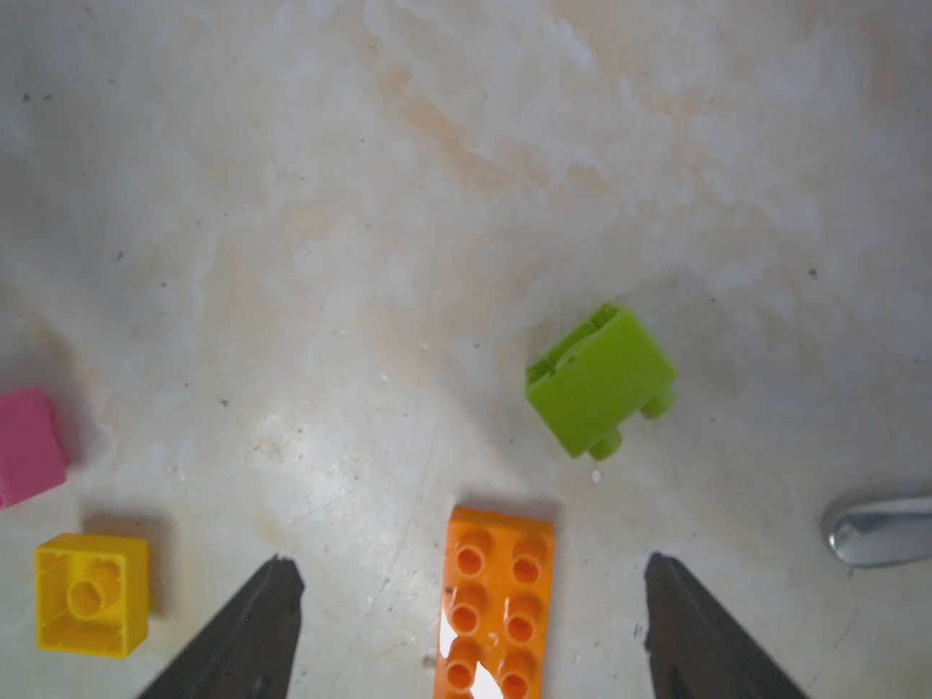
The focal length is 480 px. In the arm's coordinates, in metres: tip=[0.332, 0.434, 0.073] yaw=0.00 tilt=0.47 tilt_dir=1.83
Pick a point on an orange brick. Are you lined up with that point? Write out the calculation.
Orange brick: pixel (500, 550)
Going straight down, the gripper lands at: (498, 466)
Error right in the picture ~ 0.002 m
Error up in the picture ~ -0.020 m
Picture right, in the arm's axes = (cos(yaw), sin(yaw)) = (cos(0.00), sin(0.00)) = (1.000, 0.000)
Picture up, in the arm's axes = (-sin(yaw), cos(yaw)) = (0.000, 1.000)
Move = error right * picture right + error up * picture up = 0.002 * (1.000, 0.000) + (-0.020) * (0.000, 1.000) = (0.002, -0.020) m
Goal = tip + move = (0.332, 0.434) + (0.002, -0.020) = (0.334, 0.414) m
Distance to move = sqrt(0.002**2 + (-0.020)**2) = 0.02010 m
Lined up (within 0.02 m)? 0.02010 >= 0.02, so no
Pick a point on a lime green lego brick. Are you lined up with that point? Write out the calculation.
Lime green lego brick: pixel (606, 373)
Going straight down, the gripper lands at: (498, 466)
Error right in the picture ~ 0.028 m
Error up in the picture ~ 0.033 m
Picture right, in the arm's axes = (cos(yaw), sin(yaw)) = (cos(0.00), sin(0.00)) = (1.000, 0.000)
Picture up, in the arm's axes = (-sin(yaw), cos(yaw)) = (0.000, 1.000)
Move = error right * picture right + error up * picture up = 0.028 * (1.000, 0.000) + 0.033 * (0.000, 1.000) = (0.028, 0.033) m
Goal = tip + move = (0.332, 0.434) + (0.028, 0.033) = (0.360, 0.467) m
Distance to move = sqrt(0.028**2 + 0.033**2) = 0.043 m
Lined up (within 0.02 m)? 0.043 >= 0.02, so no
